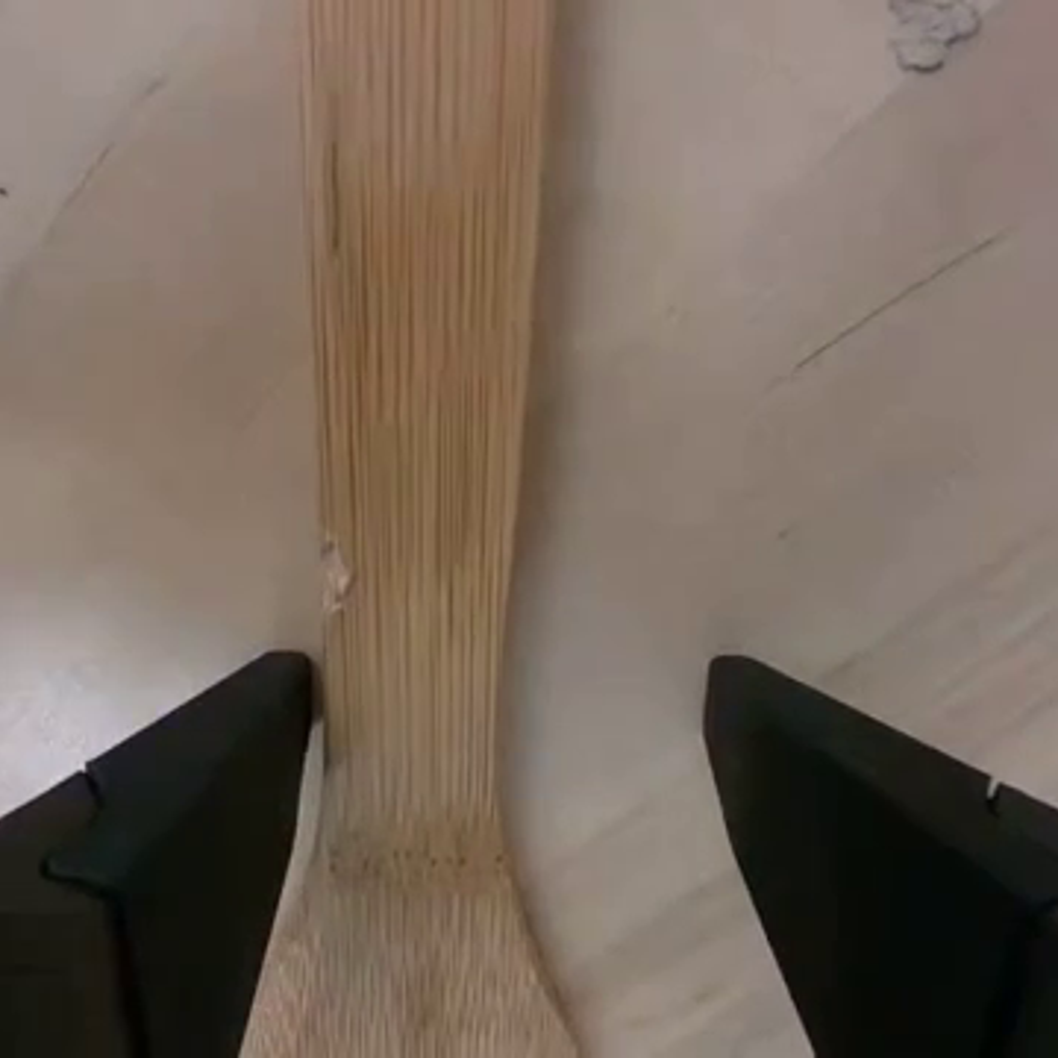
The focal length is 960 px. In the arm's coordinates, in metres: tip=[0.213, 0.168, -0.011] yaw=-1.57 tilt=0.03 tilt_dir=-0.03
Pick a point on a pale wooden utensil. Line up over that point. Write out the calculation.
Pale wooden utensil: at (404, 974)
Where the gripper would land: (508, 701)
Offset right in the picture: about -0.012 m
Offset up in the picture: about -0.036 m
Picture right, in the arm's axes = (cos(yaw), sin(yaw)) = (cos(-1.57), sin(-1.57)) = (0.001, -1.000)
Picture up, in the arm's axes = (-sin(yaw), cos(yaw)) = (1.000, 0.001)
Move = offset right * picture right + offset up * picture up = -0.012 * (0.001, -1.000) + (-0.036) * (1.000, 0.001) = (-0.036, 0.012) m
Target = tip + move = (0.213, 0.168) + (-0.036, 0.012) = (0.177, 0.180) m
Distance to move = sqrt((-0.036)^2 + 0.012^2) = 0.038 m
Lined up before moving (within 0.02 m)? 0.038 >= 0.02, so no
